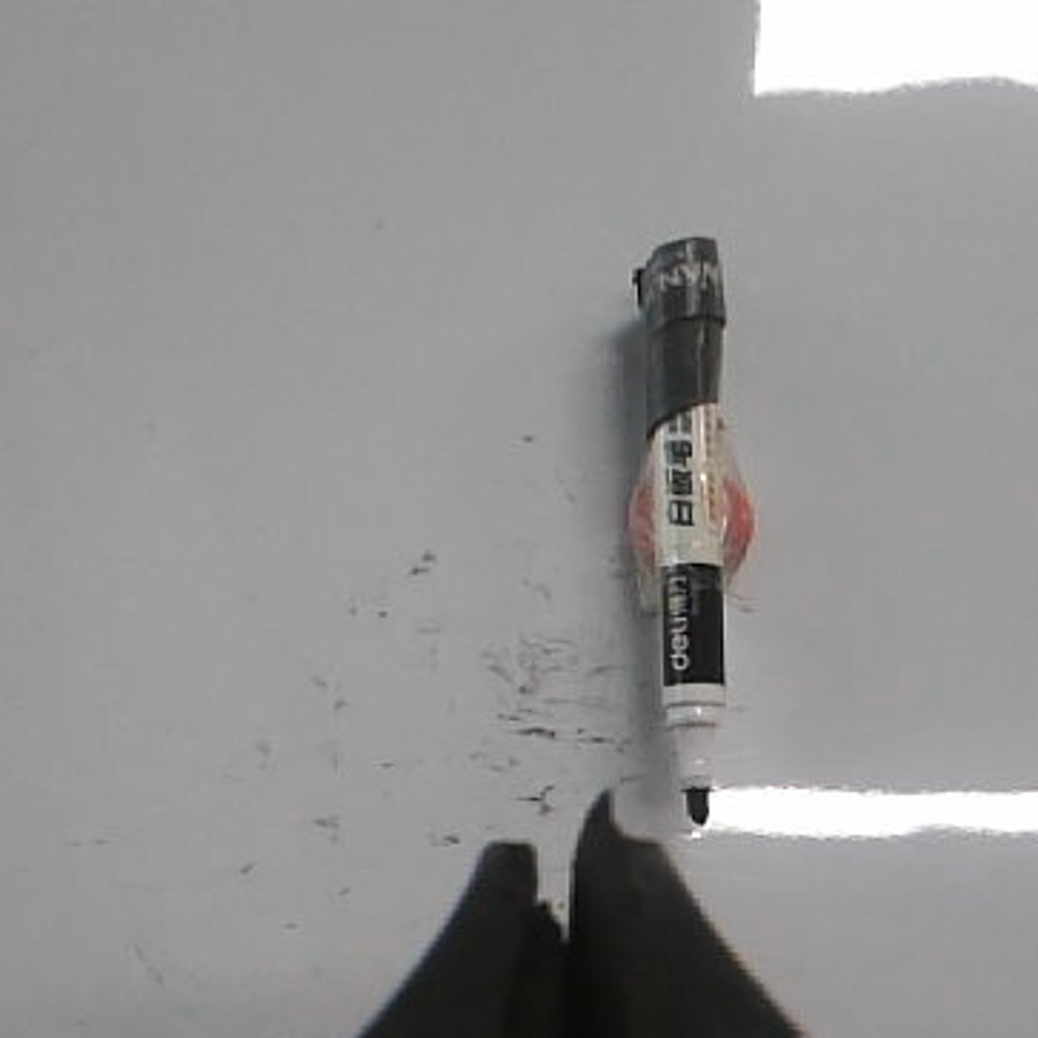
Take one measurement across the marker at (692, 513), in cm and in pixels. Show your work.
Physical span ≈ 13.5 cm
Endpoints: (692, 238), (692, 822)
Span in the image = 822 - 238 = 584 px
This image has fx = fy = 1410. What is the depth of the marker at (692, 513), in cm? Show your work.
Distance = focal length * physical span / span in the image = 1410 * 13.5 / 584 = 32.6 cm
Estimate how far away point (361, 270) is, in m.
0.36
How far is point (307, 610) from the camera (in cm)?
34.4
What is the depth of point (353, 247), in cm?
36.0
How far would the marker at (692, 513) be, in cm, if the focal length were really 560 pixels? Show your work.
Distance = focal length * physical span / span in the image = 560 * 13.5 / 584 = 12.9 cm
